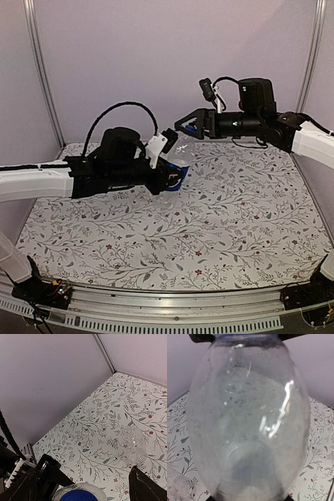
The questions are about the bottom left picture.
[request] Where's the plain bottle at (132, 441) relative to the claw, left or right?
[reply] right
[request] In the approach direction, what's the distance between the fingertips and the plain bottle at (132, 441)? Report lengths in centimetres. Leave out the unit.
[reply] 17.5
